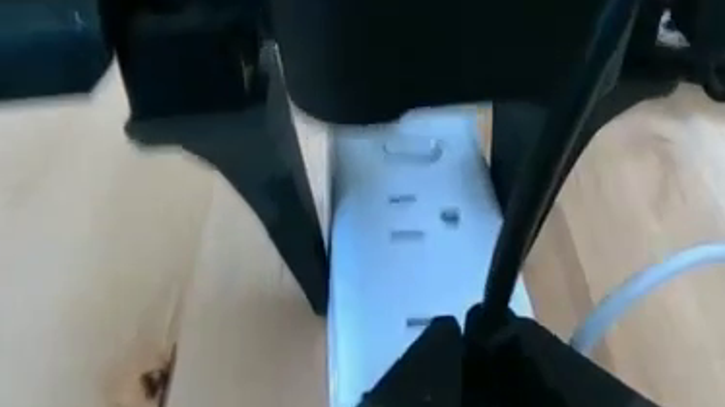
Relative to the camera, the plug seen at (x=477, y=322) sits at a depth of 11 cm.
